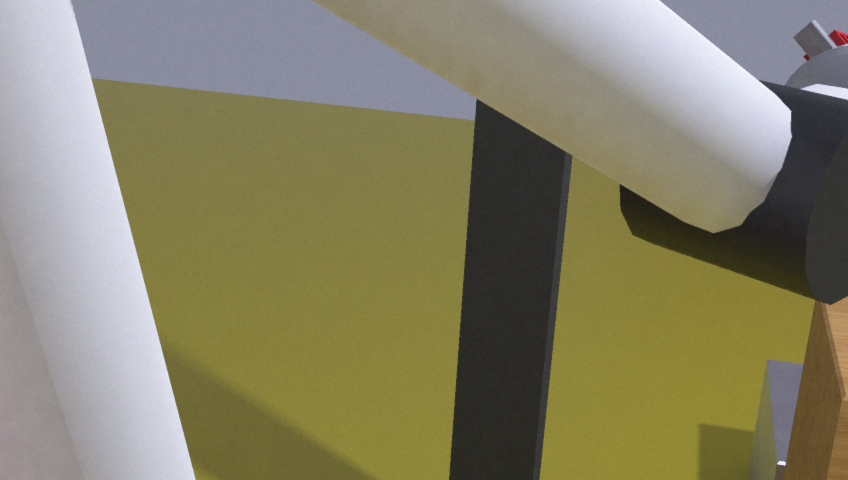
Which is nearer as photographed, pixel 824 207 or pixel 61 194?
pixel 61 194

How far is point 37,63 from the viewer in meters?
0.254

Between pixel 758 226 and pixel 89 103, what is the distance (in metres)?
0.249

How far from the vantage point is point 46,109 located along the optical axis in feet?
0.846

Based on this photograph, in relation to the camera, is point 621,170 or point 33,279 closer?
point 33,279

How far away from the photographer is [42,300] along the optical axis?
27.1 centimetres

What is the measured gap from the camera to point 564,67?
345 millimetres

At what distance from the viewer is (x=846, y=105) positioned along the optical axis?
433 mm

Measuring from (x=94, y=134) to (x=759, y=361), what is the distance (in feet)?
8.982

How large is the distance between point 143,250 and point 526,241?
1854 mm

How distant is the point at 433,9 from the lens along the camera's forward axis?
315 millimetres

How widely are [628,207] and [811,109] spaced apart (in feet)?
0.256

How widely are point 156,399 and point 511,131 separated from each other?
4.452ft

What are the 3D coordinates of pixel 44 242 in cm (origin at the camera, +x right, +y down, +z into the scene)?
(-8.3, 0.1, 26.6)

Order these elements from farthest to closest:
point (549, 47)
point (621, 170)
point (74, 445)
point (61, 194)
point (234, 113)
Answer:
point (234, 113) → point (621, 170) → point (549, 47) → point (74, 445) → point (61, 194)

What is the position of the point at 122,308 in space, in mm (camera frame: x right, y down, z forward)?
(-72, 16, 289)

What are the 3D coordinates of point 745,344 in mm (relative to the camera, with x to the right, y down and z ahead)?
(778, 253, 2942)

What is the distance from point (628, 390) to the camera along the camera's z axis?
8.780 feet

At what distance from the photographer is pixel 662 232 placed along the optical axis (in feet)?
1.532

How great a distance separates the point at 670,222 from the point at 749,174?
5.1 centimetres

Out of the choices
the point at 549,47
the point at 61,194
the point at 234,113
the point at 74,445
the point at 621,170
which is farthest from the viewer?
the point at 234,113

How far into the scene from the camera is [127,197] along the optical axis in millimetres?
3709
